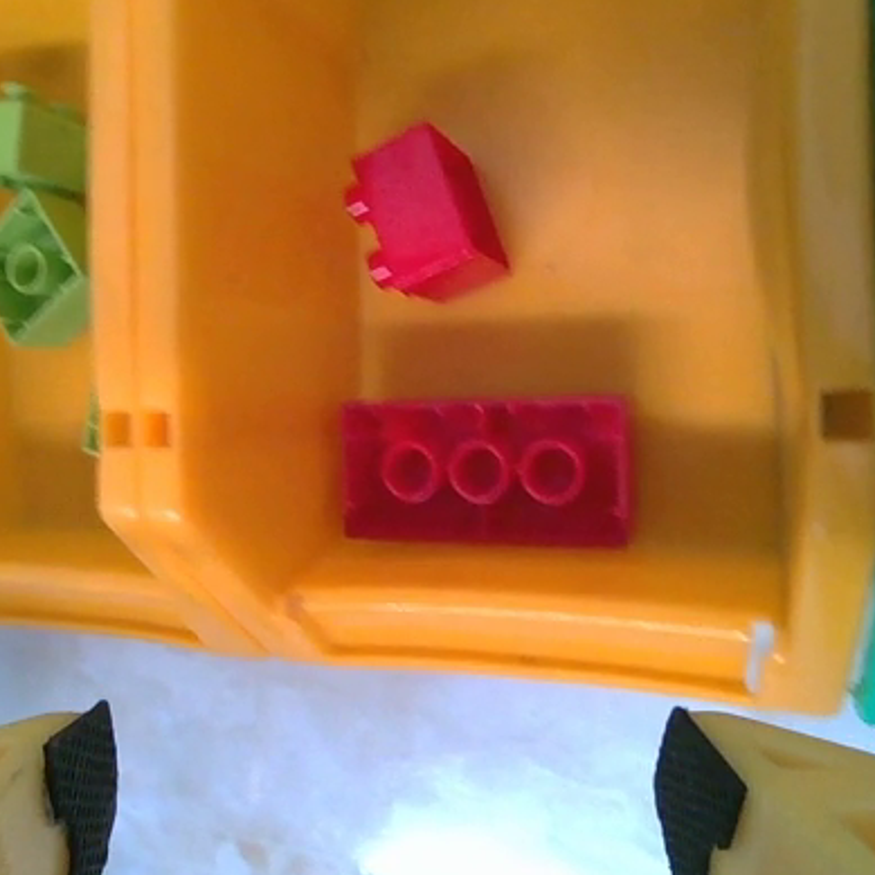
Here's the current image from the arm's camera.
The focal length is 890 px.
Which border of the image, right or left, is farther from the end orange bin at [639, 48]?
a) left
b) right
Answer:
a)
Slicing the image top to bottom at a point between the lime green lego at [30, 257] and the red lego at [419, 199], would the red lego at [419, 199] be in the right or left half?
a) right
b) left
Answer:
a)
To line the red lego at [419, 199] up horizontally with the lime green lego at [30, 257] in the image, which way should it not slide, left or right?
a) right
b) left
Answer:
a)
